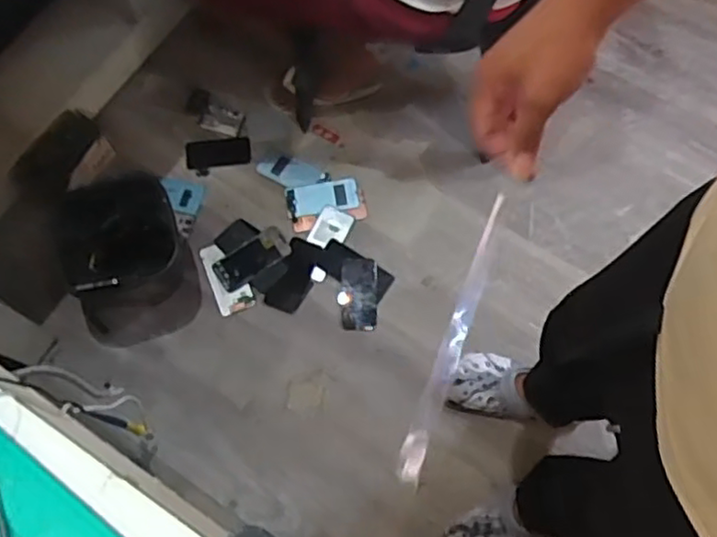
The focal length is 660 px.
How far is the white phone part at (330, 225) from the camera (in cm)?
141.0
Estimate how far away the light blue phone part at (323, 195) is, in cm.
144.3
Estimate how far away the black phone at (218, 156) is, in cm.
151.8
